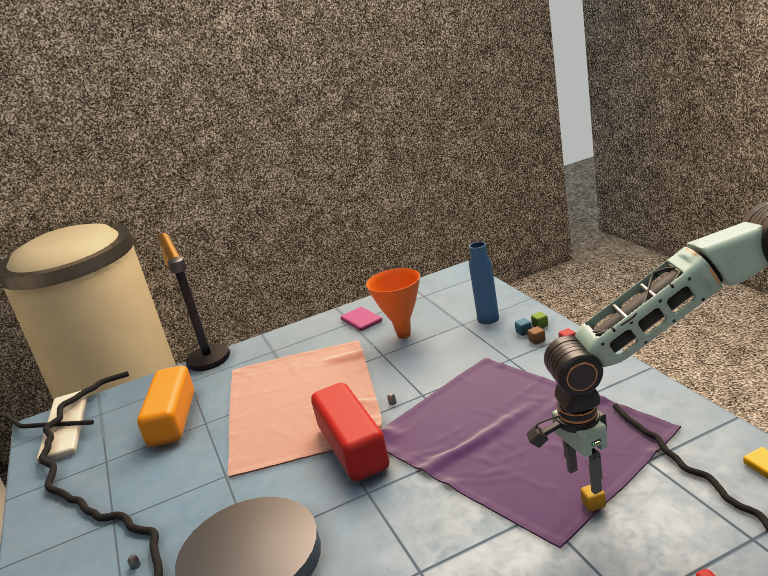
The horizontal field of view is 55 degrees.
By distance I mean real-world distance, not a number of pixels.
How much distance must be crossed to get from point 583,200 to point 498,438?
137.57 inches

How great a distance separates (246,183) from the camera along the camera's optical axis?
3128 mm

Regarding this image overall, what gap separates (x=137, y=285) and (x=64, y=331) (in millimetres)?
308

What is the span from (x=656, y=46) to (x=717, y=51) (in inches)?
14.08

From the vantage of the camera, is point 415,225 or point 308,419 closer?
point 308,419

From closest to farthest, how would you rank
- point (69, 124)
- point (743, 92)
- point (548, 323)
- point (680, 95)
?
point (548, 323) → point (69, 124) → point (743, 92) → point (680, 95)

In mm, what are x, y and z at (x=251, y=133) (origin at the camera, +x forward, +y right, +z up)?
(3070, -554, 647)

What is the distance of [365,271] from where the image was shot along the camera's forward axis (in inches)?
137.20

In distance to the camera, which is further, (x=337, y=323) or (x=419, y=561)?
(x=337, y=323)

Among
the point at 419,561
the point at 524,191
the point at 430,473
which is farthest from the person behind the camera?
the point at 524,191

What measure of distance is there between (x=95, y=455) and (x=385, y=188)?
1973mm

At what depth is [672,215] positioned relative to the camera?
3639 millimetres

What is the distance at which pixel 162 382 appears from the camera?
1.83m

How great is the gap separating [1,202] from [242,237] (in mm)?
937

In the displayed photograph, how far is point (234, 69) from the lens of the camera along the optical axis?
9.719 feet

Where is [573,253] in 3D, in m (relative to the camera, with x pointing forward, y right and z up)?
(4.024, 1.039, 0.189)

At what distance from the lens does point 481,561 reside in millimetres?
1234

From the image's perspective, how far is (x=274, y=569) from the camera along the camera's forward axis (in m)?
1.25

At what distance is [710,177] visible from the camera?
3.33m

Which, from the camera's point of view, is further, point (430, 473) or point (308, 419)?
point (308, 419)

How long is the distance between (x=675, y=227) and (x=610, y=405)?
2.38 m

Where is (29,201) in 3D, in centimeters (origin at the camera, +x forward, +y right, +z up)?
(282.0, -136.3, 33.3)

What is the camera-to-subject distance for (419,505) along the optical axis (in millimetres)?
1387
